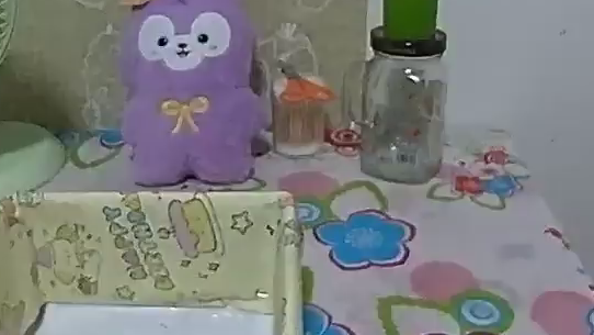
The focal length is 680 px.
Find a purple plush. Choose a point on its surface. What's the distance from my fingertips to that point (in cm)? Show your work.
Where the fingertips would meet: at (299, 329), depth ≈ 12.9 cm
Purple plush: at (192, 116), depth ≈ 62.8 cm
Forward = object depth − fingertip depth = 62.8 − 12.9 = 49.9 cm
Right of the fingertips ≈ -9.6 cm
Down from the fingertips ≈ -6.1 cm
Total distance = √(forward² + right² + down²) = √(49.9² + (-9.6)² + (-6.1)²) = 51.2 cm
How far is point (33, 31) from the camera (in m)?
0.731
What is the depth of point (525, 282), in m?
0.494
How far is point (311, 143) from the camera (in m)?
0.710
